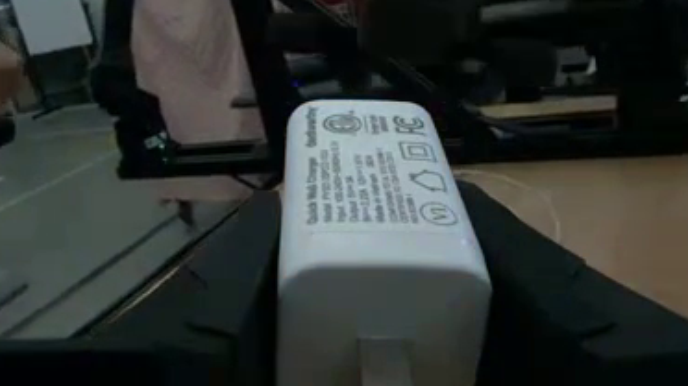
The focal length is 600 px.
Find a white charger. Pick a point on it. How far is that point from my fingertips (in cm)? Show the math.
Where the fingertips would meet: at (362, 214), depth ≈ 10.9 cm
White charger: at (374, 220), depth ≈ 8.2 cm
Forward = object depth − fingertip depth = 8.2 − 10.9 = -2.7 cm
Right of the fingertips ≈ -0.1 cm
Down from the fingertips ≈ -0.4 cm
Straight-line distance = √(forward² + right² + down²) = √((-2.7)² + (-0.1)² + (-0.4)²) = 2.7 cm
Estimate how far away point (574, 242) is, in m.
0.386
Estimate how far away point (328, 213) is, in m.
0.083
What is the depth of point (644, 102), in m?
0.486
